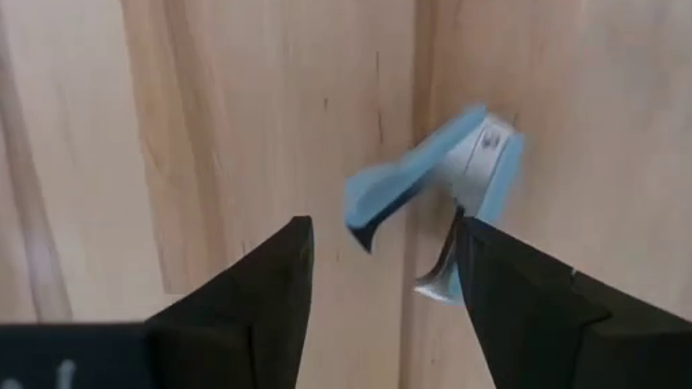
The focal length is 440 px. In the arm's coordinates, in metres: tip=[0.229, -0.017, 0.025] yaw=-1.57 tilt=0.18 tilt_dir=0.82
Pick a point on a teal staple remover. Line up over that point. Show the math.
Teal staple remover: pixel (466, 157)
Going straight down, the gripper lands at: (392, 204)
Offset right in the image ≈ 0.022 m
Offset up in the image ≈ 0.015 m
Image right, in the arm's axes = (cos(yaw), sin(yaw)) = (cos(-1.57), sin(-1.57)) = (0.001, -1.000)
Image up, in the arm's axes = (-sin(yaw), cos(yaw)) = (1.000, 0.001)
Move = offset right * image right + offset up * image up = 0.022 * (0.001, -1.000) + 0.015 * (1.000, 0.001) = (0.015, -0.022) m
Goal = tip + move = (0.229, -0.017) + (0.015, -0.022) = (0.244, -0.039) m
Length of the move = sqrt(0.015^2 + (-0.022)^2) = 0.027 m
Lined up already (within 0.02 m)? 0.027 >= 0.02, so no
